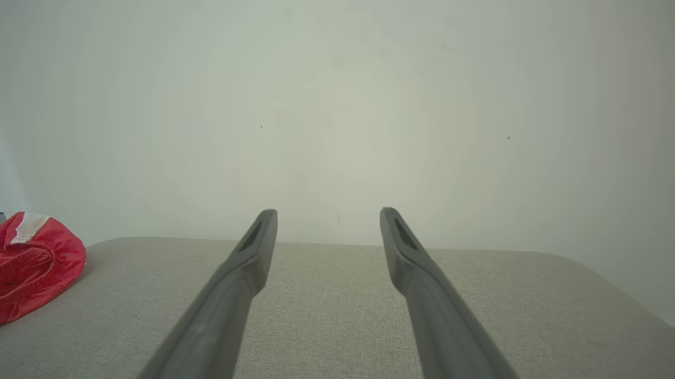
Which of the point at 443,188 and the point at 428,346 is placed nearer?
the point at 428,346

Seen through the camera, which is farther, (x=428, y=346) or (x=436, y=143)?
(x=436, y=143)

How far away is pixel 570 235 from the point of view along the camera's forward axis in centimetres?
59.3

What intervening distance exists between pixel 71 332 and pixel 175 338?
418mm

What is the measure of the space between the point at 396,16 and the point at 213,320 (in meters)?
0.663

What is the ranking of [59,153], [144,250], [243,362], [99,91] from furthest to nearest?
[59,153], [99,91], [144,250], [243,362]

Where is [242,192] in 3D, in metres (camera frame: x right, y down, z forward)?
(-0.266, -0.046, 0.725)

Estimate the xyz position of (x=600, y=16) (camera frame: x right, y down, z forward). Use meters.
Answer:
(0.513, -0.376, 0.467)

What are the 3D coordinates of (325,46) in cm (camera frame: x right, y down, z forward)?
(-2.9, -37.0, 58.1)

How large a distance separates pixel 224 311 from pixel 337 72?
0.625m

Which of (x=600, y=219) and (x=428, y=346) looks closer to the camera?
(x=428, y=346)

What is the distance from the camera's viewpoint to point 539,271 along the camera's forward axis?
41.8cm

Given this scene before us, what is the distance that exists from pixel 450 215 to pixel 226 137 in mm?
610

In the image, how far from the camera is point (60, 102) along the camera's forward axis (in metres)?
0.755

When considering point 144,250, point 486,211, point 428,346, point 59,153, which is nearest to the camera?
point 428,346

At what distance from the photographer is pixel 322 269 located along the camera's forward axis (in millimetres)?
437

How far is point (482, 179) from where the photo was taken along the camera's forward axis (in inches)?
23.48

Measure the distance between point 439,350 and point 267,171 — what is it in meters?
0.680

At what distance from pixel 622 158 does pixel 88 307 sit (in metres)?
1.019

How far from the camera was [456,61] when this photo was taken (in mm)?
541

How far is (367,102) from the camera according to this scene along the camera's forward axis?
1.962 ft

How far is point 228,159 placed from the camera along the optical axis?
2.309 feet

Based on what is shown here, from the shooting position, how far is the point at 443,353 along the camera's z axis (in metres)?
0.059
